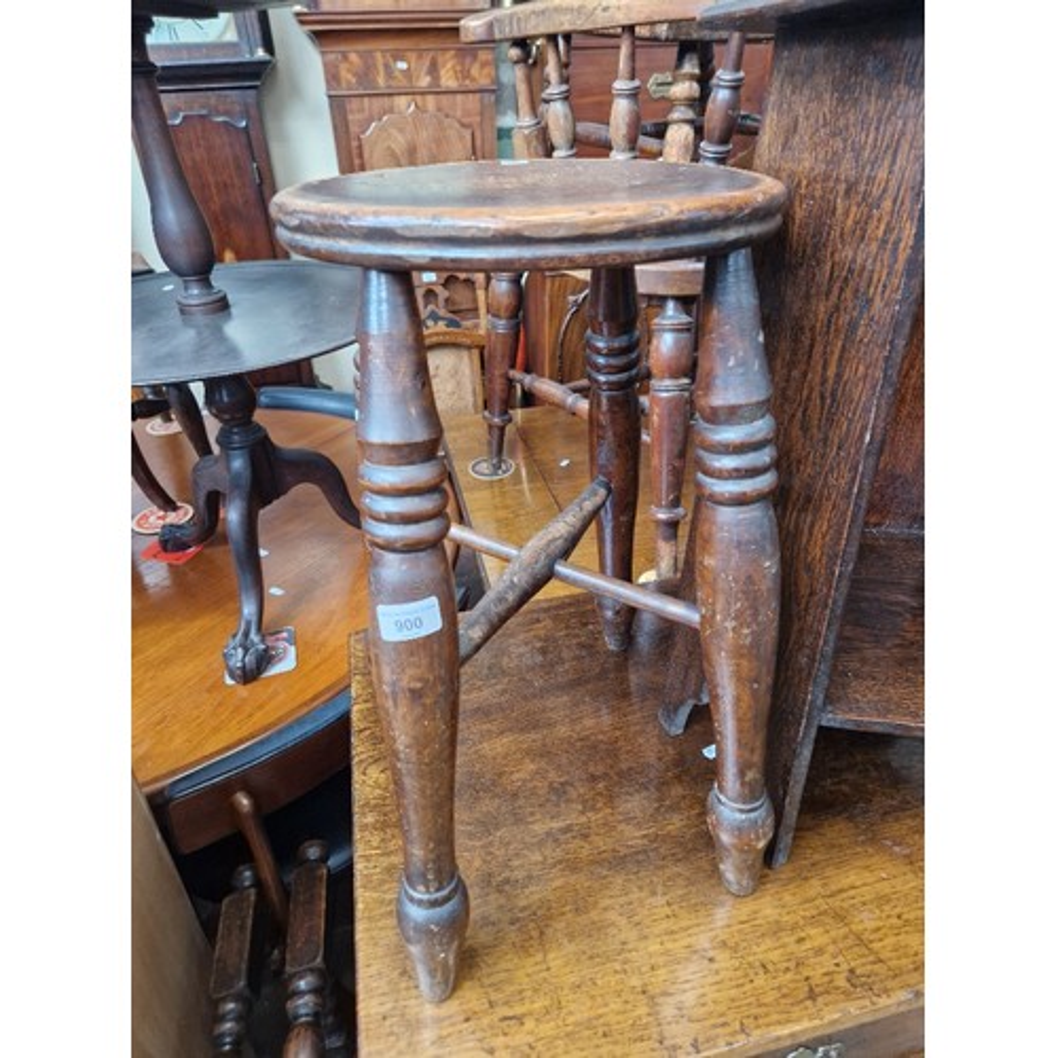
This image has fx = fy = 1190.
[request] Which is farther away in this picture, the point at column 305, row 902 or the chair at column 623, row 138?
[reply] the chair at column 623, row 138
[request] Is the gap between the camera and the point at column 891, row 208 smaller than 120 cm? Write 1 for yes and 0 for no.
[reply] 1
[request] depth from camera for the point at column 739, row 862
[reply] 89.6 cm
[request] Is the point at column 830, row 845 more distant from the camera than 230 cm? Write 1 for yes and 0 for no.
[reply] 0
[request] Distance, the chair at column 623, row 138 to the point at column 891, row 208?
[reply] 82.8 cm
